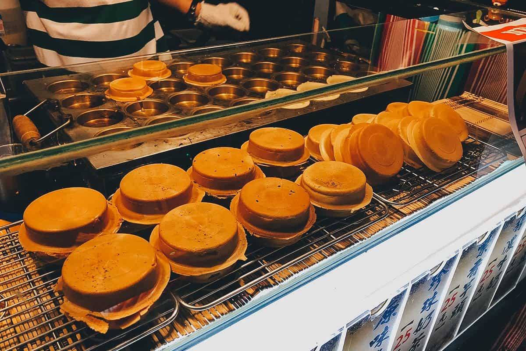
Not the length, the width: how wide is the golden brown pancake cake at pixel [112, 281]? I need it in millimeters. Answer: ~91 millimeters
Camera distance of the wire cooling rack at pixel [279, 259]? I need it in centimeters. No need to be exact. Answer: ~52 centimeters
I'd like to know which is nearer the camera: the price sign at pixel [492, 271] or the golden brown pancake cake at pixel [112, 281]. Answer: the golden brown pancake cake
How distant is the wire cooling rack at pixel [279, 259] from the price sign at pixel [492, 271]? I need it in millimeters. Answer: ~356 millimeters
